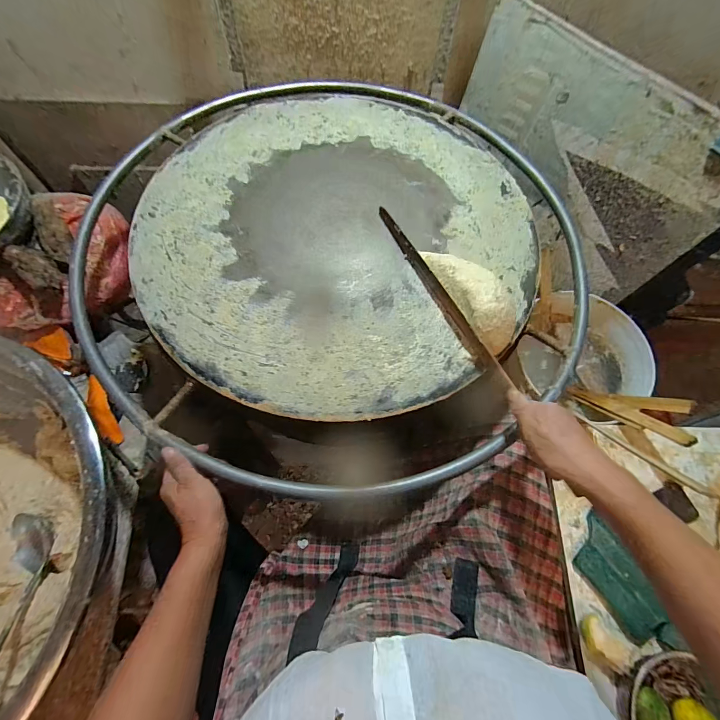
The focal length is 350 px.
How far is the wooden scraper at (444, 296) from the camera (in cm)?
50.1
